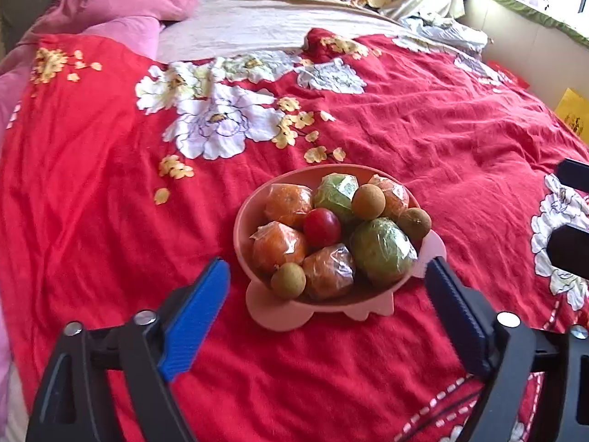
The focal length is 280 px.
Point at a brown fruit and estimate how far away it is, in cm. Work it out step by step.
Position in the image: (370, 200)
Edges: (356, 215), (381, 189)
Apparent size = √((381 − 356)² + (215 − 189)²) = 36 px
True size ≈ 2.7 cm
Distance = focal length × true size / apparent size = 280 × 2.7 / 36 = 21.0 cm
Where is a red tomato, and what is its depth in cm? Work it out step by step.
Position in the image: (321, 227)
Edges: (315, 208), (327, 245)
Apparent size = √((327 − 315)² + (245 − 208)²) = 39 px
True size ≈ 2.9 cm
Distance = focal length × true size / apparent size = 280 × 2.9 / 39 = 20.8 cm
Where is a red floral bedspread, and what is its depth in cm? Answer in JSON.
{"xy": [103, 221], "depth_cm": 20.7}
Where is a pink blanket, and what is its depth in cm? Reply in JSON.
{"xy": [123, 4], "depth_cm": 48.5}
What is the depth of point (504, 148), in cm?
32.1
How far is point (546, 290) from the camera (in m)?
0.190
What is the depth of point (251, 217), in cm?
22.4
